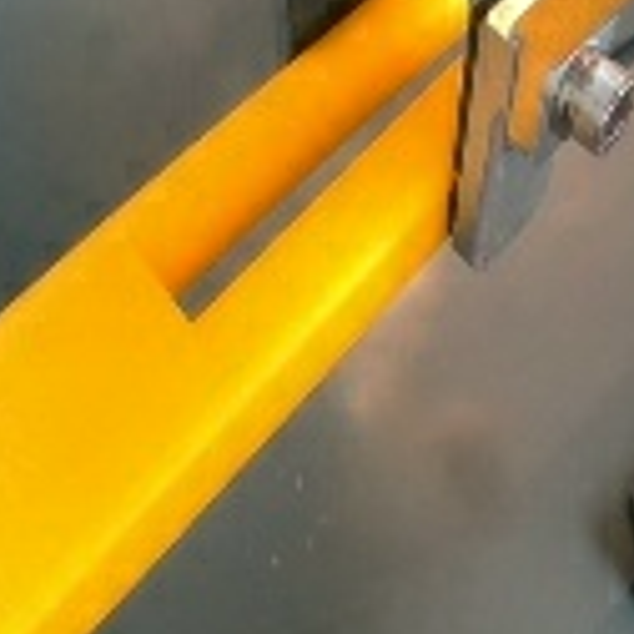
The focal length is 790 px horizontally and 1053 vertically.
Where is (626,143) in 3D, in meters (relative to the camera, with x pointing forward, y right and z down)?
(0.361, 0.145, -0.061)

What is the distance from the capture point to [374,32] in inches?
6.08

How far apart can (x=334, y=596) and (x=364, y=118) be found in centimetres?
15.2

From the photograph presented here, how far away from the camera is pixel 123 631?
0.869ft

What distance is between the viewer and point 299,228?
134mm

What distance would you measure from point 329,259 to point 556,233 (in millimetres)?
231

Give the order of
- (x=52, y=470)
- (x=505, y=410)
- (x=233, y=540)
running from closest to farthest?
(x=52, y=470), (x=233, y=540), (x=505, y=410)

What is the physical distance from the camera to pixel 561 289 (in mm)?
326

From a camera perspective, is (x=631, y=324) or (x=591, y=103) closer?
(x=591, y=103)

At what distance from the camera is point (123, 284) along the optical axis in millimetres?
125

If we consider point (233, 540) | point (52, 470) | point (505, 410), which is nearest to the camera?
point (52, 470)

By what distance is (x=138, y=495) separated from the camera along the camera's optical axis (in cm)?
11.1

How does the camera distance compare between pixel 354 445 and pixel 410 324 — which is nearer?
pixel 354 445

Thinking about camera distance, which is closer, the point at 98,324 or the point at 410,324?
the point at 98,324

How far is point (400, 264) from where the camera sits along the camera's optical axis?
0.448 ft

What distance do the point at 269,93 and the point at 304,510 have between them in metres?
0.161

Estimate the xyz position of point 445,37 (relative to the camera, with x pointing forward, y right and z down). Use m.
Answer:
(0.164, 0.027, -0.044)

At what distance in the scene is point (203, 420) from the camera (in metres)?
0.119

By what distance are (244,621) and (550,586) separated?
106 mm

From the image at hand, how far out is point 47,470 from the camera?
111 mm

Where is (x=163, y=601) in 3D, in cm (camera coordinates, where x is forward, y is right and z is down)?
(26.9, -5.1, 7.2)

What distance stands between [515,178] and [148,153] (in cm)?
17.6

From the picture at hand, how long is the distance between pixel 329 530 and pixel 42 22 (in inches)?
6.37
